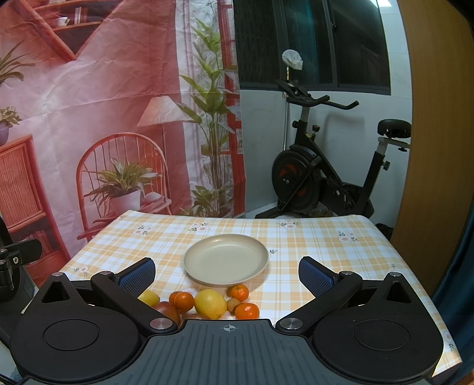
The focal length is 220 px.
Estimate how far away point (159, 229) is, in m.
0.692
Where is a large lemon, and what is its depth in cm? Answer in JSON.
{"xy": [209, 304], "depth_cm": 35.1}
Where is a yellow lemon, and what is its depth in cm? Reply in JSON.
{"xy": [148, 297], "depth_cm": 36.8}
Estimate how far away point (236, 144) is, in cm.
120.8
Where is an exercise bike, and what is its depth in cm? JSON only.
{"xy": [305, 179], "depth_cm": 145.3}
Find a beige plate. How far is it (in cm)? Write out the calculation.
Position in the image: (226, 259)
Edges: (183, 259), (267, 259)
Size in pixels = 267 - 183 = 84 px
Actual size ≈ 19.6 cm
Depth = focal length * actual size / size in pixels = 220 * 19.6 / 84 = 51.3 cm
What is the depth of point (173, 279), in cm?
47.5
